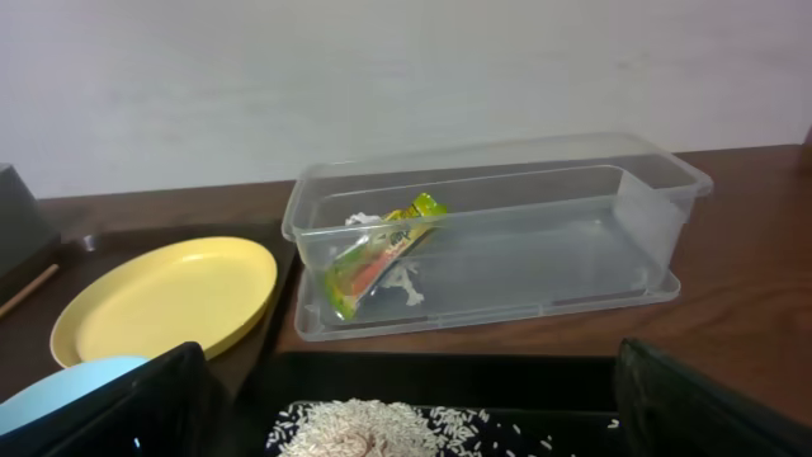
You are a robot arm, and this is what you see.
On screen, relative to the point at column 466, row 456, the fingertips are higher.
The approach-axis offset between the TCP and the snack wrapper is 21.9cm.
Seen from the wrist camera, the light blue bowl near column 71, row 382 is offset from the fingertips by 21.1cm left.
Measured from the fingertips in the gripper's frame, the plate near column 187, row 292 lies 21.1cm left, 15.3cm down and 26.3cm forward.
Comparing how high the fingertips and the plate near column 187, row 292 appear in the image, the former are lower.
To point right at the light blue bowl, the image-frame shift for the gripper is down.
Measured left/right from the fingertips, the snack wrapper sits 3.4cm left.
